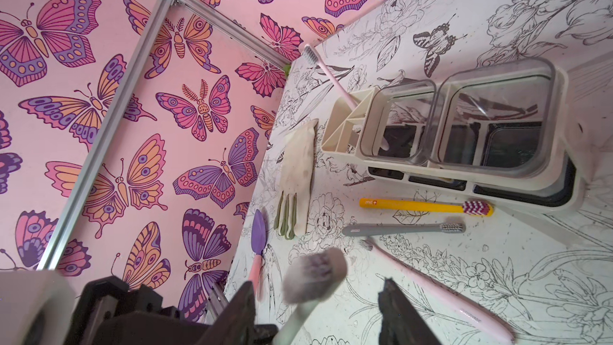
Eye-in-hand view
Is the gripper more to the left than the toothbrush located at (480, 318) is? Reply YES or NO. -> YES
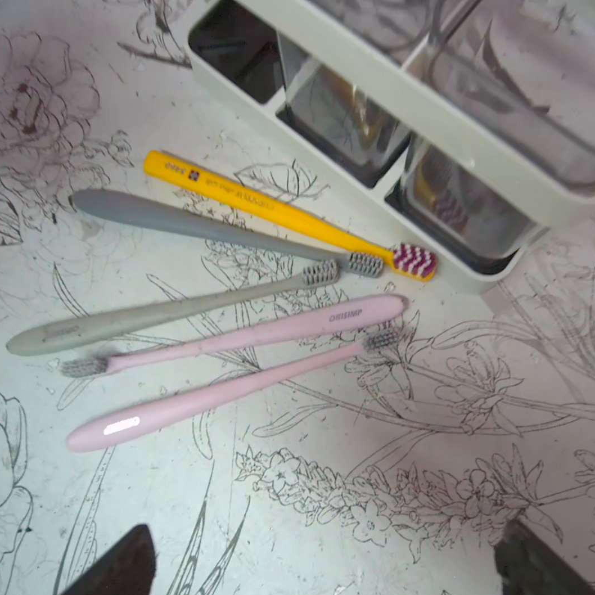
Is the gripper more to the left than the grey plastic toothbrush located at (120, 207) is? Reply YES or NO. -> NO
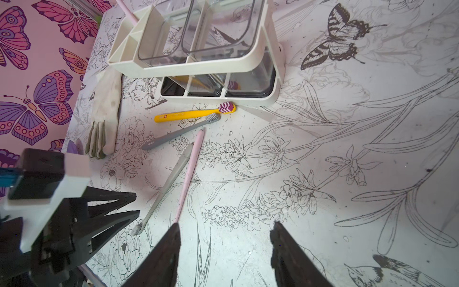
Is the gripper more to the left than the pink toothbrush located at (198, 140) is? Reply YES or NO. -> NO
